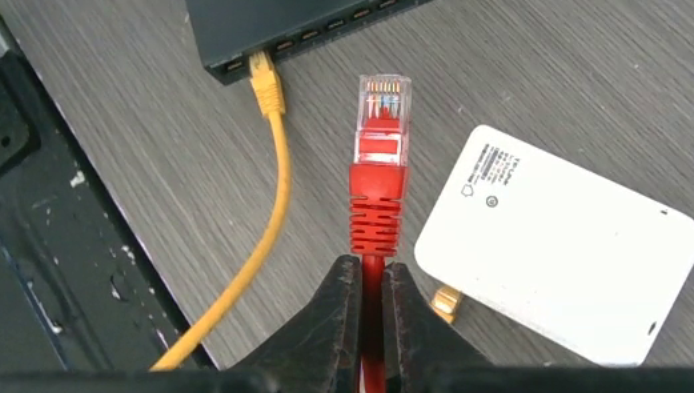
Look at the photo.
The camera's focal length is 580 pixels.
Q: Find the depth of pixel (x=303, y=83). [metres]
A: 0.308
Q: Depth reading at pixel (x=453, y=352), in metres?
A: 0.086
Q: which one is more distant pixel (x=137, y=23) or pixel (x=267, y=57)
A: pixel (x=137, y=23)
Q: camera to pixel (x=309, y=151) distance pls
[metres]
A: 0.299
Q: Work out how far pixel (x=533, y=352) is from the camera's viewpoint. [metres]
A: 0.249
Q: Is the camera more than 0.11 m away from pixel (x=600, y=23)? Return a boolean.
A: True
